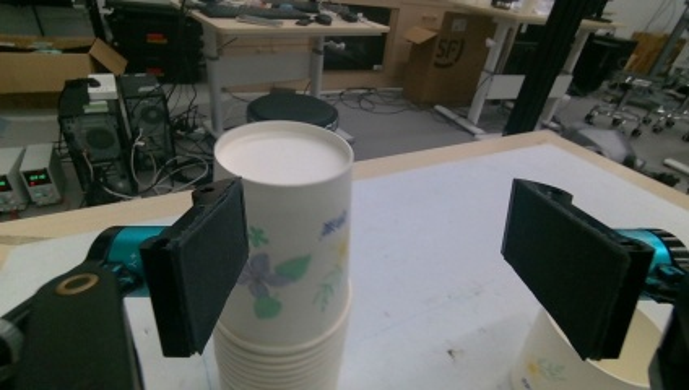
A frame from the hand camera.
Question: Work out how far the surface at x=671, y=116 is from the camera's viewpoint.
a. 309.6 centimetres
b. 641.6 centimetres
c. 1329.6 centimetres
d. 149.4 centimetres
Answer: a

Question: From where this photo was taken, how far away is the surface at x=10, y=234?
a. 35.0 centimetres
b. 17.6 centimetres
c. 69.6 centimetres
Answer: a

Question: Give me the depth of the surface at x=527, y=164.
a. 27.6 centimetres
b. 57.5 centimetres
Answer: b

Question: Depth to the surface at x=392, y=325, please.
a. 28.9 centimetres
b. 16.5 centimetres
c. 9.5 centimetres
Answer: a

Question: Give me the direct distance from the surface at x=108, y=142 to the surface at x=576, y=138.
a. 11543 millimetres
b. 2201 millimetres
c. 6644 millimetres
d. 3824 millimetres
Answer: b

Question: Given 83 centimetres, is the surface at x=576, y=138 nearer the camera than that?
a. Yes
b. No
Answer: b

